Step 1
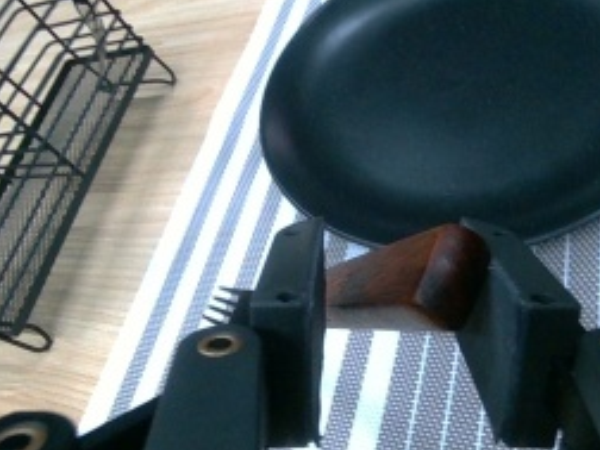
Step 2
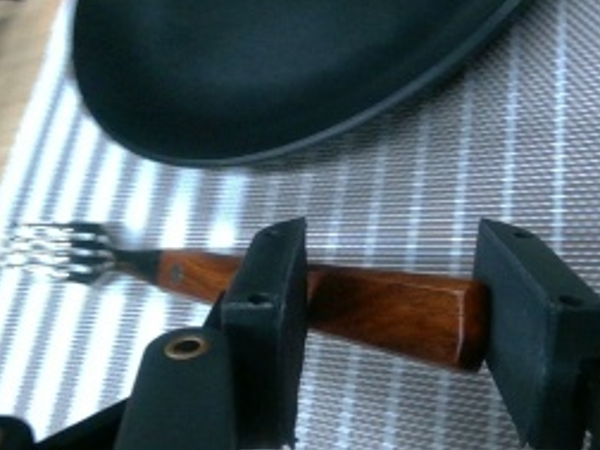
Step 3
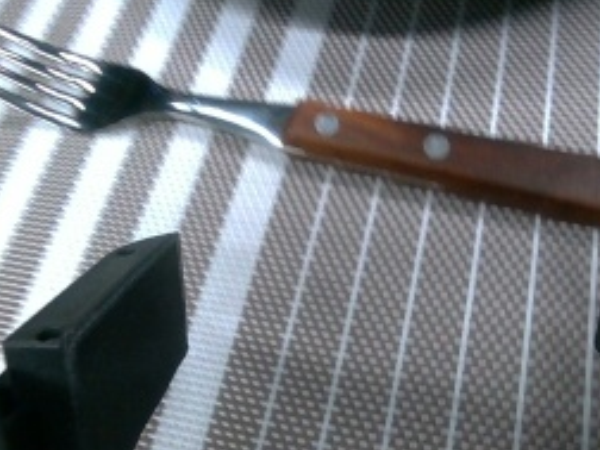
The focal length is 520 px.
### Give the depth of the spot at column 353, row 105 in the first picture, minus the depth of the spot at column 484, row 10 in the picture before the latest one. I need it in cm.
15.2

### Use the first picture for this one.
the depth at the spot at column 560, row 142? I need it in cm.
22.0

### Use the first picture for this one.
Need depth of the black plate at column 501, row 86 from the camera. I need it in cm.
25.0

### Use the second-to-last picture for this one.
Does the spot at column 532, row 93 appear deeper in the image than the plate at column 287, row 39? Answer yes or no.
No.

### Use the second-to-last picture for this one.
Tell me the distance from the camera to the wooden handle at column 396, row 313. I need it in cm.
9.8

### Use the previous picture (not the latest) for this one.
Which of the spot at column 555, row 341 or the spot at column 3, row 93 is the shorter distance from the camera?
spot at column 555, row 341

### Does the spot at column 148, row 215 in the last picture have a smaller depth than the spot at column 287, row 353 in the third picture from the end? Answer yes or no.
No.

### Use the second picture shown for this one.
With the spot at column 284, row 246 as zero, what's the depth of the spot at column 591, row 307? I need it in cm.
-2.7

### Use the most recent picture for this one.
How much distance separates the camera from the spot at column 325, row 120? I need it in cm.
13.2

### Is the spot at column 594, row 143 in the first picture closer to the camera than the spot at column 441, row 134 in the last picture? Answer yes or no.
No.

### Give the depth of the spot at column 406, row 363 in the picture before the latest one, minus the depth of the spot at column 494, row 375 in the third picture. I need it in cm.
2.9

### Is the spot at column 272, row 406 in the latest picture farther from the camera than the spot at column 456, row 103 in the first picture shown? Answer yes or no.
No.

